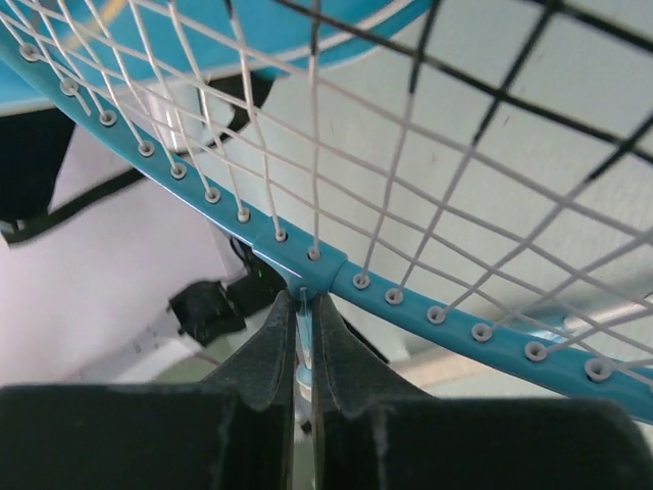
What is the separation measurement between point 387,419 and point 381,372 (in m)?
0.050

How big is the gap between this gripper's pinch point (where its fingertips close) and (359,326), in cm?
33.3

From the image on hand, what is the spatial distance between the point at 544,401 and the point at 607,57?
0.165 m

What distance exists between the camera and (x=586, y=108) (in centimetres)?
16.9

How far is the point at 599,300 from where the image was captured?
0.670 feet

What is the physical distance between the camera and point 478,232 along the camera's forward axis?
0.832 ft

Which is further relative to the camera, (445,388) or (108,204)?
(108,204)

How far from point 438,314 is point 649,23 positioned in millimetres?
116

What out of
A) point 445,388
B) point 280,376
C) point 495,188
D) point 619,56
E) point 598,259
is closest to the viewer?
point 280,376

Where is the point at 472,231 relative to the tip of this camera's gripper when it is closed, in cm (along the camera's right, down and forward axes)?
(9.2, -2.5, 10.9)

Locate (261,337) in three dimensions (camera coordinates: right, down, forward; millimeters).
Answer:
(-15, 21, 99)

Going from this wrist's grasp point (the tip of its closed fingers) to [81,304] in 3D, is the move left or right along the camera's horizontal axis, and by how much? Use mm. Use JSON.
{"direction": "left", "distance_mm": 478}

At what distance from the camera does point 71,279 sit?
2.668 feet

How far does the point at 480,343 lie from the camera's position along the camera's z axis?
4.63 inches

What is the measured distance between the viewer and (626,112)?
6.24 inches

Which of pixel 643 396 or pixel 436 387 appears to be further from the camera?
pixel 436 387

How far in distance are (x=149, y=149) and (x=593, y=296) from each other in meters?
0.199

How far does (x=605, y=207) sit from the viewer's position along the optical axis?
18.1 centimetres

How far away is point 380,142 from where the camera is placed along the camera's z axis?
0.964 ft

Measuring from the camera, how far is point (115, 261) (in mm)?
851

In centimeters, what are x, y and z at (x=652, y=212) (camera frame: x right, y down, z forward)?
(12.1, -1.2, 16.7)

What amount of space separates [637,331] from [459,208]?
0.102m

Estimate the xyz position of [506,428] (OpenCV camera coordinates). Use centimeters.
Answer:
(1.3, 1.3, 3.2)

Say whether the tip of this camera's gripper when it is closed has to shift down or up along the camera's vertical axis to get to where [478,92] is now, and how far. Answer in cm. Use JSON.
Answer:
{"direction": "up", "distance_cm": 8.8}

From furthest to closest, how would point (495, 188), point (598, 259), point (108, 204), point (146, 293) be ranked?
point (146, 293) → point (108, 204) → point (495, 188) → point (598, 259)

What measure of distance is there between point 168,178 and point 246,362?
0.247ft

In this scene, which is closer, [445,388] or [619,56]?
[619,56]
